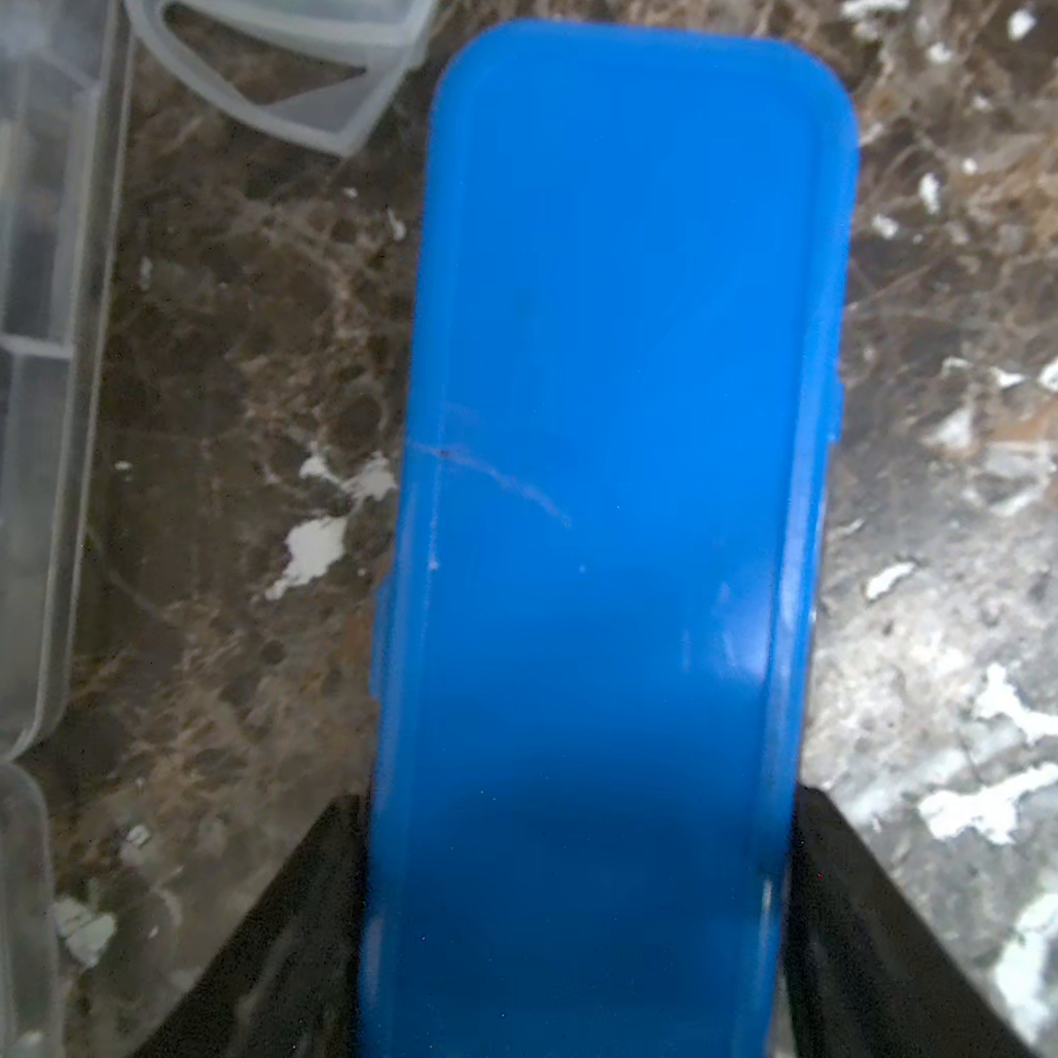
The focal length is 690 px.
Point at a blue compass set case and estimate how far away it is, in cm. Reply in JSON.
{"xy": [616, 467], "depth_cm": 7.6}
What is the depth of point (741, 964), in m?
0.08
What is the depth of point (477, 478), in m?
0.08
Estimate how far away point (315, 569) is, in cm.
9.8
